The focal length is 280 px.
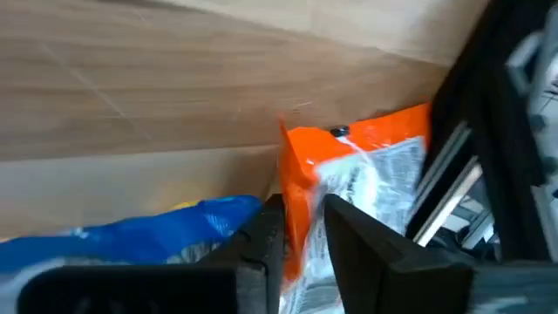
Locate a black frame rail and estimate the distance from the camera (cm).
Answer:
[471, 148], 16.1 cm

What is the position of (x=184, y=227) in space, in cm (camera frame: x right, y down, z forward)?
(-3.3, 2.3, 9.3)

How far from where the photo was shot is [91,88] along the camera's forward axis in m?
0.069

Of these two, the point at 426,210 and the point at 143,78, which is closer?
the point at 143,78

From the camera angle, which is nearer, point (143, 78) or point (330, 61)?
point (143, 78)

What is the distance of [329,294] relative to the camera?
0.412 feet

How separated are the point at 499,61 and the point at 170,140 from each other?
153 millimetres

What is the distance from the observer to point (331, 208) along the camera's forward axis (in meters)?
0.096

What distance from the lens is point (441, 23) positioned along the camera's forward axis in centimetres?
12.5

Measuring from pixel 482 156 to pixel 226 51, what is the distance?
0.458 ft

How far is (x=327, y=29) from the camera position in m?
0.095

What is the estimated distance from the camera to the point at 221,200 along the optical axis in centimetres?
10.7

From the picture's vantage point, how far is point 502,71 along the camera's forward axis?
0.135 metres

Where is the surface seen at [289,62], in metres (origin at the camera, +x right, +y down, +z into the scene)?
(0.002, -0.032, 0.095)

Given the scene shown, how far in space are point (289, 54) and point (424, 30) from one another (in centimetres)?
6.8

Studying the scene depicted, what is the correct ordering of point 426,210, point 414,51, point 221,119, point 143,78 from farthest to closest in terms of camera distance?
point 426,210 → point 414,51 → point 221,119 → point 143,78

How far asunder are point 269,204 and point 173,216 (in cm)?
3.2

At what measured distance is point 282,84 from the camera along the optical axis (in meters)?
0.099
